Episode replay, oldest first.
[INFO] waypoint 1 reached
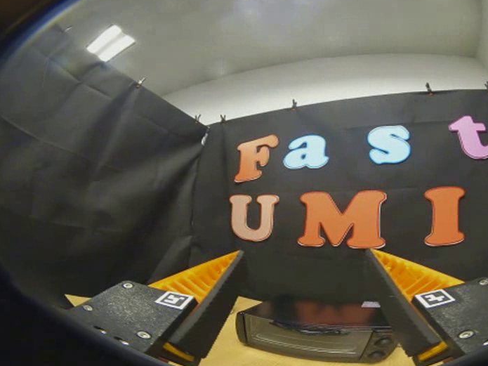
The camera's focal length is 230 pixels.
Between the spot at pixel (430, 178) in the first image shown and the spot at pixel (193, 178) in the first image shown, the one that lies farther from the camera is the spot at pixel (193, 178) in the first image shown.
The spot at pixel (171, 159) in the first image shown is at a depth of 52.3 inches.
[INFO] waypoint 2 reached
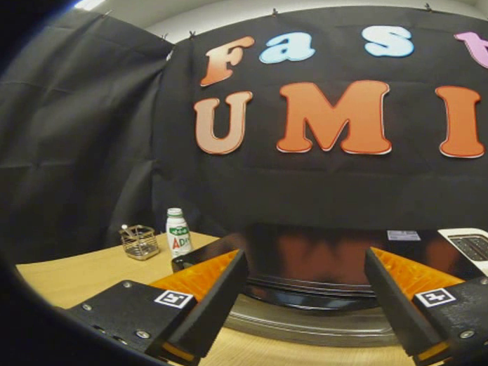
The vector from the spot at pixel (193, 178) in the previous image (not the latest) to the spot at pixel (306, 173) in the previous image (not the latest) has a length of 29.2 inches.
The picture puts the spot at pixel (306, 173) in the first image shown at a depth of 38.5 inches.
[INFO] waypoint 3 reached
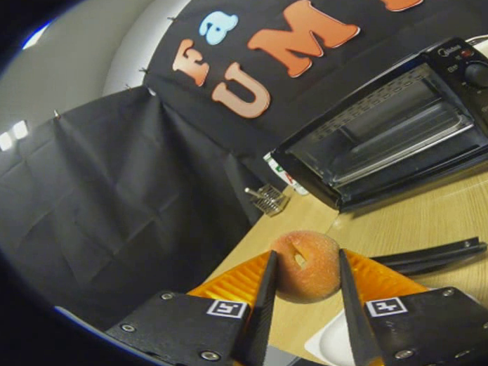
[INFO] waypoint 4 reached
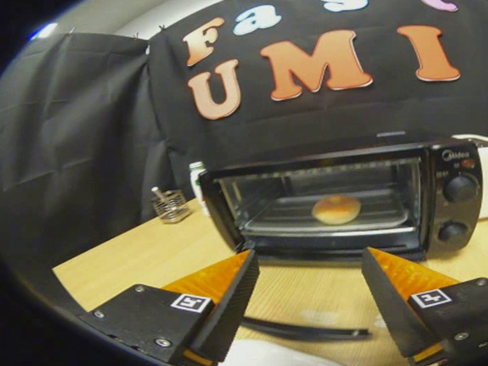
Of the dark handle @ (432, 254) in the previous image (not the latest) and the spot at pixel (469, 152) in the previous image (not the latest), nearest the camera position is the dark handle @ (432, 254) in the previous image (not the latest).
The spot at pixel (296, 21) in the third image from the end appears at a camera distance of 26.5 inches.
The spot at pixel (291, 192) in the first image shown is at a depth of 39.2 inches.
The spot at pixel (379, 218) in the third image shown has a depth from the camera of 11.6 inches.
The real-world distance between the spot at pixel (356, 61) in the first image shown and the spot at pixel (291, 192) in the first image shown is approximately 75.9 inches.
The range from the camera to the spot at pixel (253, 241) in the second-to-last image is 29.1 inches.
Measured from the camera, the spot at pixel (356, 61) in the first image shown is 71.1 inches away.
